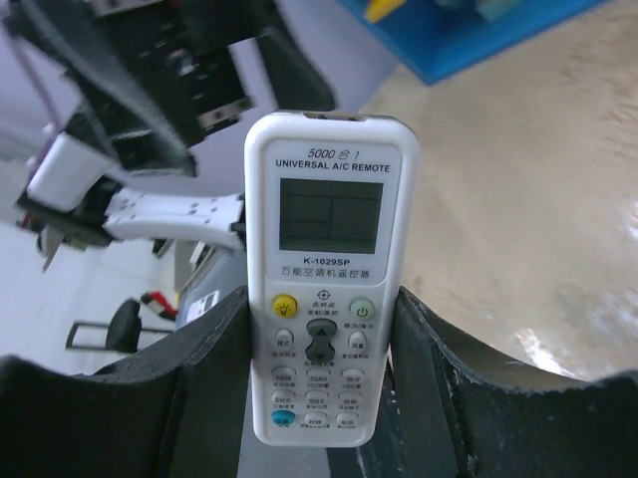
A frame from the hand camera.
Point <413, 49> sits 54.9 cm from the camera.
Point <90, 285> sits 251.9 cm from the camera.
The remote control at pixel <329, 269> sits 12.1 cm from the camera.
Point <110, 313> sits 249.9 cm from the camera.
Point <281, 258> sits 11.9 cm from the camera.
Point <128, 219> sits 52.8 cm from the camera.
